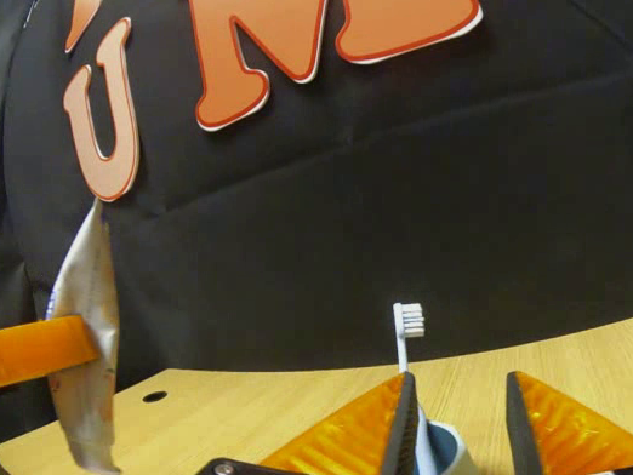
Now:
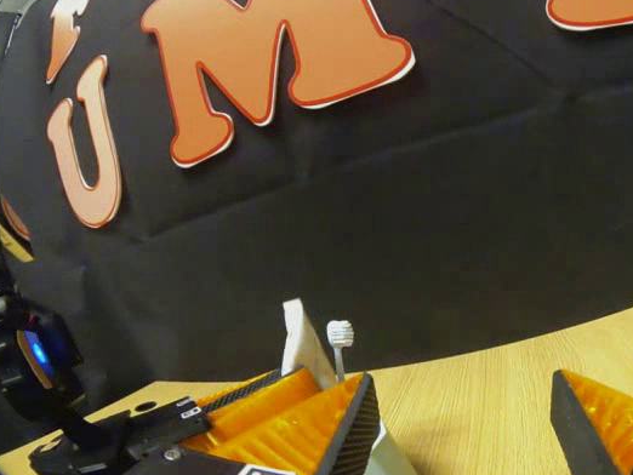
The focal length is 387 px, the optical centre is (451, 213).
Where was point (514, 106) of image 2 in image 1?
[590, 70]
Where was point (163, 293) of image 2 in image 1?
[180, 273]
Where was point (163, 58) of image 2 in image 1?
[193, 15]
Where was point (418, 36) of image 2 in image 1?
out of view
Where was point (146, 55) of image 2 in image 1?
[174, 13]
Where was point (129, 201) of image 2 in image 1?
[146, 171]
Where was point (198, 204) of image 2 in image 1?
[225, 172]
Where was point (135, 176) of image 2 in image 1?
[154, 143]
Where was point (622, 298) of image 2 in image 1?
out of view
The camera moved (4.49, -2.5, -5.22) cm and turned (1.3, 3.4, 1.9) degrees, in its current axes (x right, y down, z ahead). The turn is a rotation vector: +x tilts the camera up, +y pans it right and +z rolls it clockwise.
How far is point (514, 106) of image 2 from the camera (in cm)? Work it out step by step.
In image 1: (590, 70)
Lens distortion: too large to triangulate
Estimated depth ≈ 42.5 cm
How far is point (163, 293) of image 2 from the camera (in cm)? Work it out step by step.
In image 1: (180, 273)
Lens distortion: too large to triangulate
Estimated depth ≈ 55.5 cm
